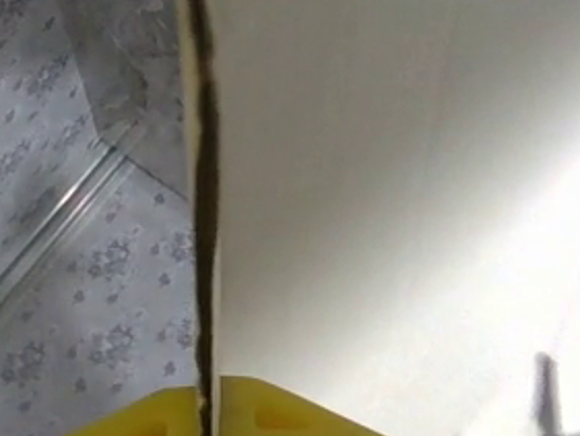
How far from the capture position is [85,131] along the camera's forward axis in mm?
788

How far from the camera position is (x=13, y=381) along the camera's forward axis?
77.6cm

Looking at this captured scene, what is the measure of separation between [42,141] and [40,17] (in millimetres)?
160

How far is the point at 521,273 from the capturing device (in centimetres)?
20.8

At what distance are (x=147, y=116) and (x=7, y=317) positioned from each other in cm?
26.9

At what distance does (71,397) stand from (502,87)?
0.690m

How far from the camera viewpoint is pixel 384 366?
0.182 metres

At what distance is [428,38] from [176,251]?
705mm

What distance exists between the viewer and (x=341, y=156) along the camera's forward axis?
14.4cm

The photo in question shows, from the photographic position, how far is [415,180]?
0.163 meters

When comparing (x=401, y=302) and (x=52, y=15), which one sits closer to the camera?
(x=401, y=302)

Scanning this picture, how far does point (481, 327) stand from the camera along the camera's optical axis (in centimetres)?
20.6

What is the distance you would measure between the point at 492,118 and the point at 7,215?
654 millimetres

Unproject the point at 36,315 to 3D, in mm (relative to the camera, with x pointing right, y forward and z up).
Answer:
(-254, 799, -97)

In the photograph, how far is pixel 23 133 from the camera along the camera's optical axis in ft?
2.212

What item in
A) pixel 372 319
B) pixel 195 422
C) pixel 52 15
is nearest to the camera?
pixel 195 422

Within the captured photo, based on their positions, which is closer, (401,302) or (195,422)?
(195,422)

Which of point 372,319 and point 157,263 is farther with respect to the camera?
point 157,263

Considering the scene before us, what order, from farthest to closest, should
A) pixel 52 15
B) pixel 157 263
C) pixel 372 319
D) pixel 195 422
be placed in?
pixel 157 263
pixel 52 15
pixel 372 319
pixel 195 422

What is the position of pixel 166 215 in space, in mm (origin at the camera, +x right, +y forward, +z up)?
(-131, 847, 3)

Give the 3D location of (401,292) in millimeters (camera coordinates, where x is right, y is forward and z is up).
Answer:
(23, 175, -15)

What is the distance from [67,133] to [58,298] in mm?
172

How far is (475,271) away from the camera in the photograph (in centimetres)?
19.3
